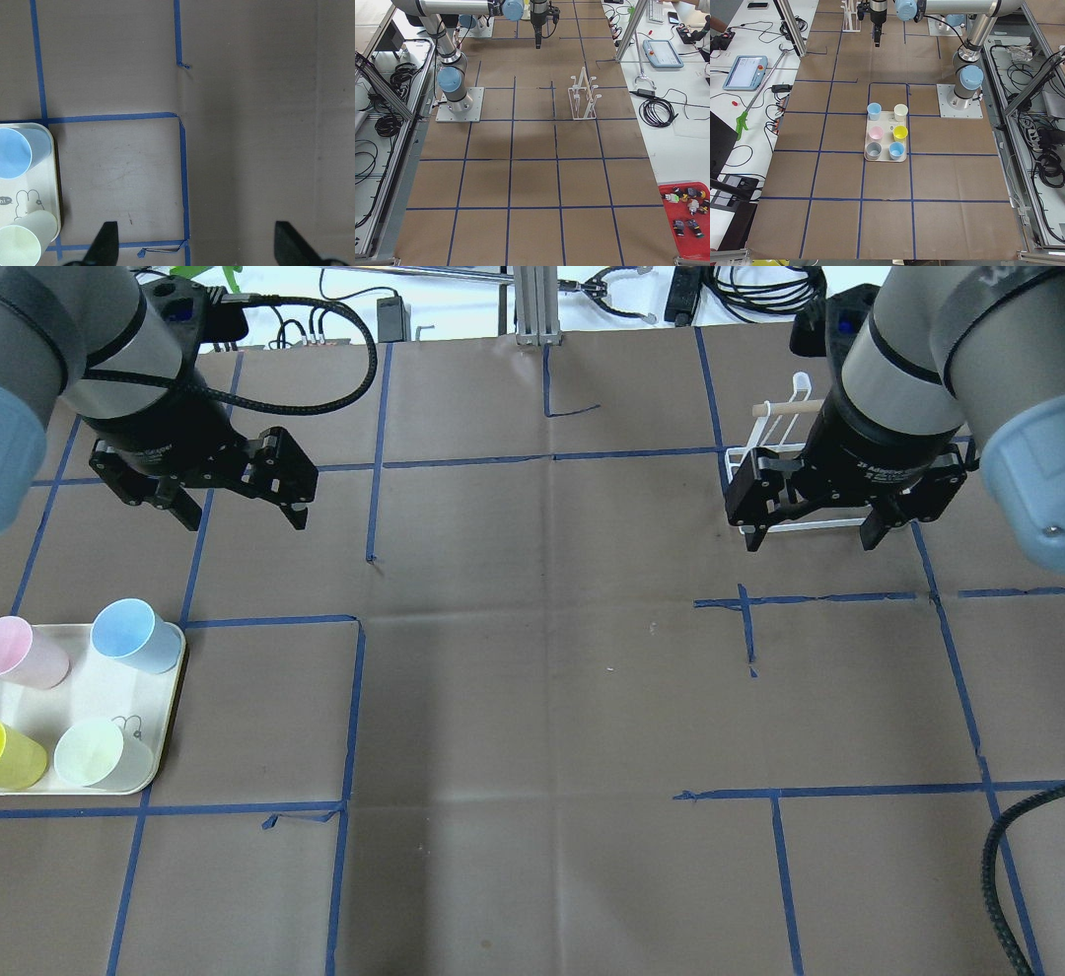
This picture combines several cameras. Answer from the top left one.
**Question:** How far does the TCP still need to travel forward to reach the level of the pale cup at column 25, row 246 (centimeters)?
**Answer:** about 26.6 centimeters

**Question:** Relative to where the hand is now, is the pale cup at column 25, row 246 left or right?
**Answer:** left

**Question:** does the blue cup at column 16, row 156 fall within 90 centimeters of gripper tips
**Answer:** yes

